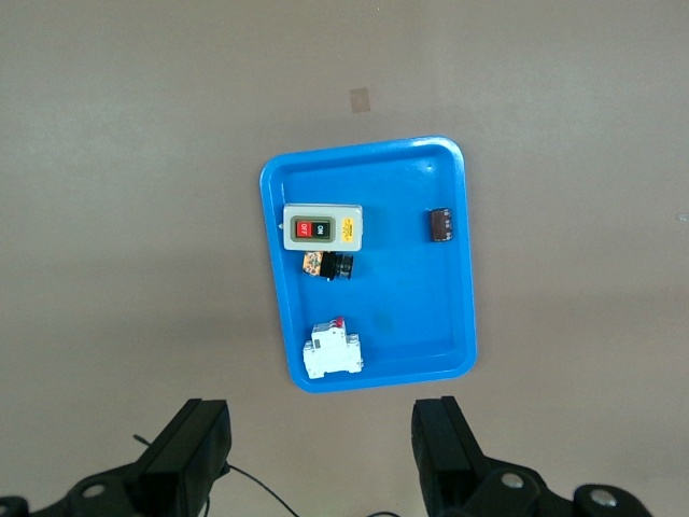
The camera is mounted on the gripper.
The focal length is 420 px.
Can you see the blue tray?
yep
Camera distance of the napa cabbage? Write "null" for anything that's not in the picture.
null
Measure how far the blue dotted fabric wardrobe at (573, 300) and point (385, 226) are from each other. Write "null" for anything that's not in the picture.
null
